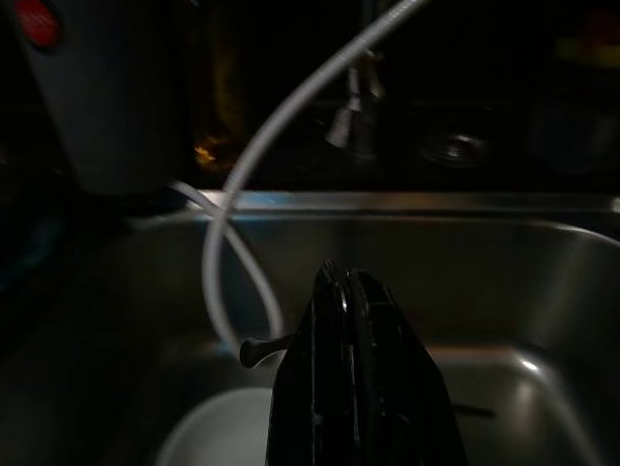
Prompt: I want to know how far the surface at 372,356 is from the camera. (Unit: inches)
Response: Approximately 2.9 inches.

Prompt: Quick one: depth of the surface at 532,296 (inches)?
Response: I'd estimate 16.1 inches.

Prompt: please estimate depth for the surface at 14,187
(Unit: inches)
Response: The depth is 13.0 inches.

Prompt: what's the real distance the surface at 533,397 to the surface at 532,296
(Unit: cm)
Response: Roughly 10.7 centimetres.

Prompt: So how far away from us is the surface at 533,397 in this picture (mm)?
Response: 426 millimetres, roughly.

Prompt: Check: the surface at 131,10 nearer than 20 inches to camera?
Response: Yes

